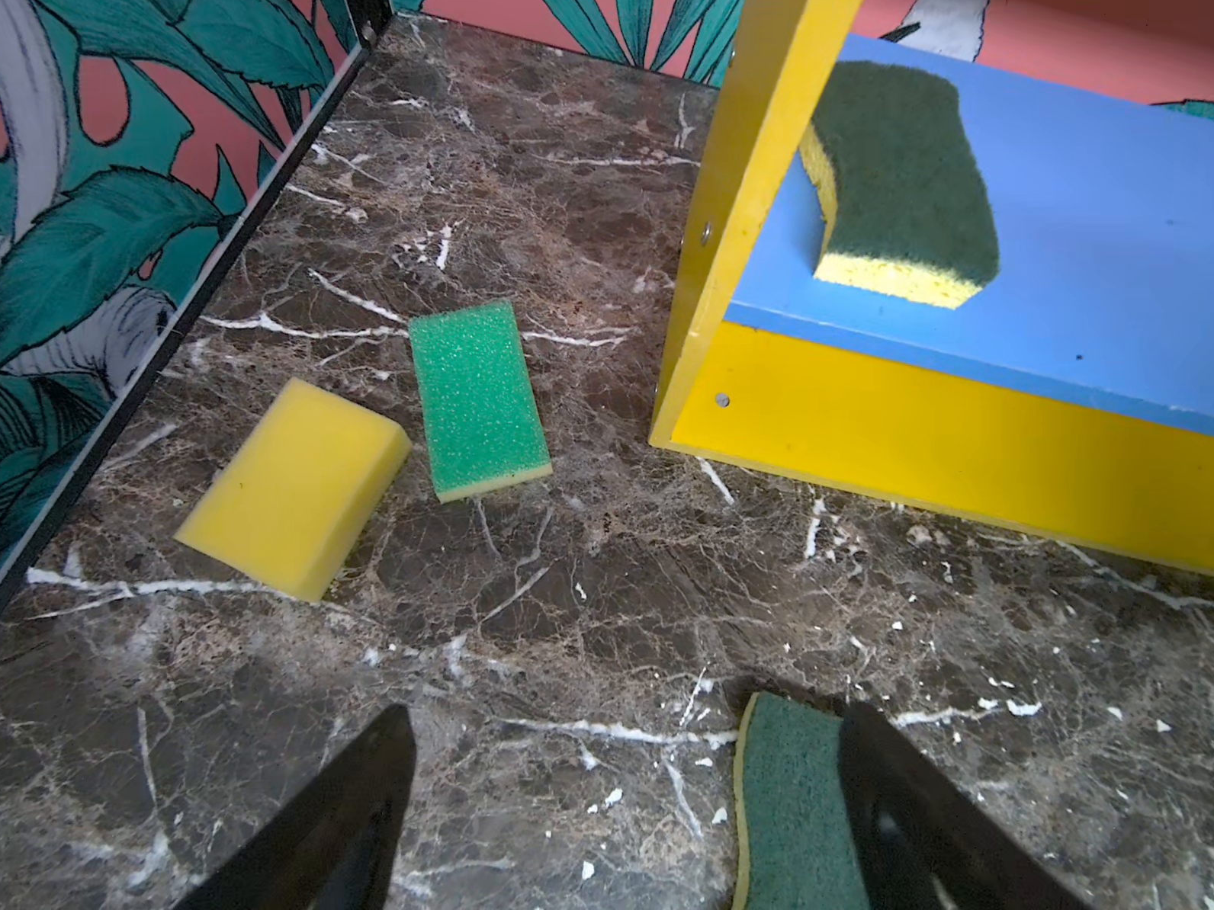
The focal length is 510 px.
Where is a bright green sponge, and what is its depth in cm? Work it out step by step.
Location: (481, 419)
Endpoints: (457, 311), (495, 489)
Apparent size = sqrt((495 - 457)^2 + (489 - 311)^2) = 182 px
Actual size ≈ 11.6 cm
Depth = focal length * actual size / apparent size = 510 * 11.6 / 182 = 32.5 cm
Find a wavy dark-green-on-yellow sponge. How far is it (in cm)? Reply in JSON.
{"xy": [888, 158], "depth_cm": 21.9}
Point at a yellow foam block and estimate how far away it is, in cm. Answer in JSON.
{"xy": [277, 520], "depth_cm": 26.8}
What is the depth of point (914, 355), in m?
0.218
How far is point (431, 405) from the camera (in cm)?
31.3
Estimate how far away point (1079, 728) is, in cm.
29.7
